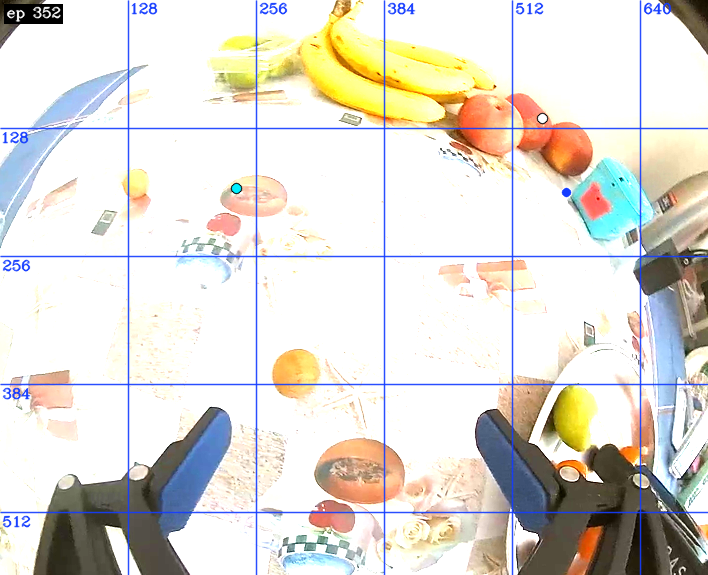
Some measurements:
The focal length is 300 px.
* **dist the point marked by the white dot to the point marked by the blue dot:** 0.098 m
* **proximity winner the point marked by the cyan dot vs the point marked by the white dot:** The point marked by the cyan dot
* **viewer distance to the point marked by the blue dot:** 0.297 m
